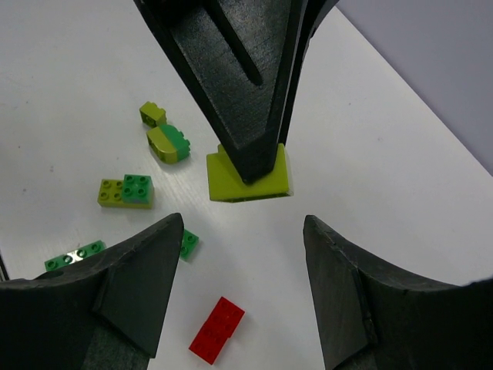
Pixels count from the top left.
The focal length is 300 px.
Suppose the image is cut down the middle and the two halves trade places. Would the green brick at (137, 192) then sit in the left-hand half?
No
To swap the places of the green brick at (137, 192) and the red lego at (225, 317), which way in the image must the red lego at (225, 317) move, left or right?
Left
